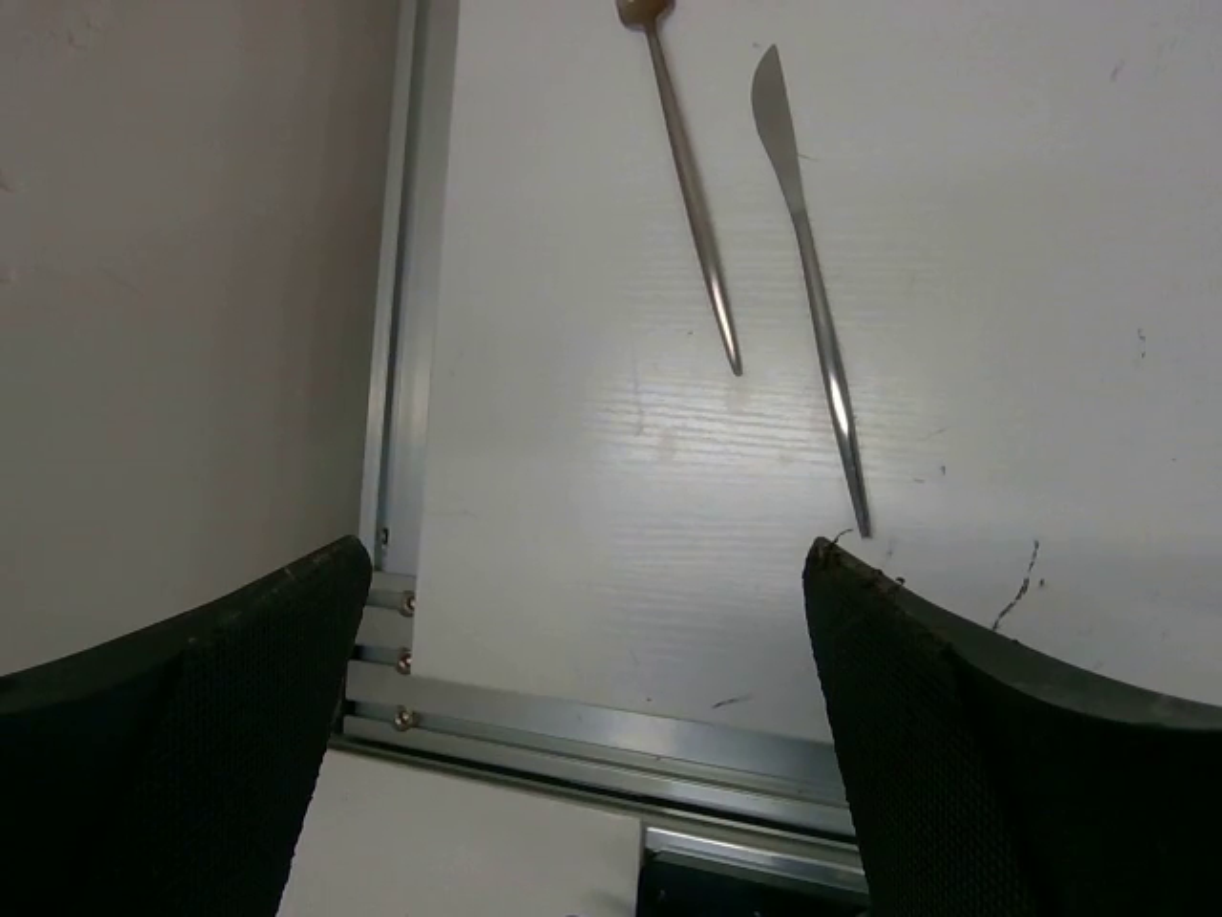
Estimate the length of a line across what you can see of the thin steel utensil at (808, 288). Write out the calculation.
Actual size ≈ 20.5 cm
Edge pixels: (762, 62), (859, 534)
Apparent size = √((859 - 762)² + (534 - 62)²) = 482 px
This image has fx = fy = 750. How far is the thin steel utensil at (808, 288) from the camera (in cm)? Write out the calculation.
Depth = focal length · actual size / apparent size = 750 · 20.5 / 482 = 31.9 cm
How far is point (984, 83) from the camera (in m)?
0.294
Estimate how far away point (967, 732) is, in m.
0.082
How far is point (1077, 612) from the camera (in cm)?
27.9
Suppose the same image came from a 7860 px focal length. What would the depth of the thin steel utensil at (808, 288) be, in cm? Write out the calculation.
Depth = focal length · actual size / apparent size = 7860 · 20.5 / 482 = 334.3 cm
